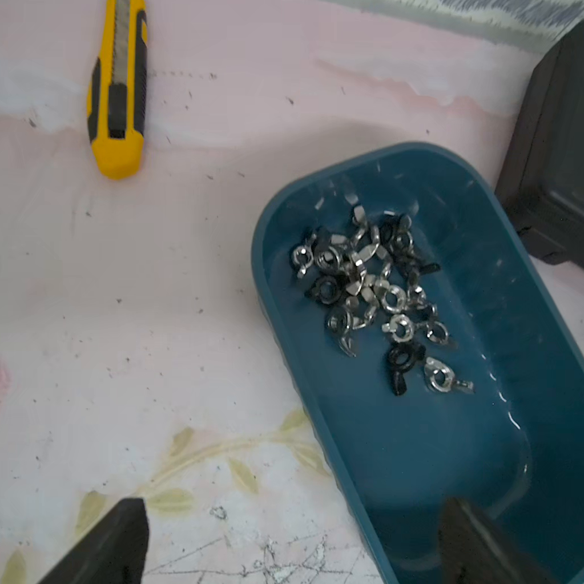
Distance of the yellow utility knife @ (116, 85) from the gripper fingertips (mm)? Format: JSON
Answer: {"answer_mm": 275}
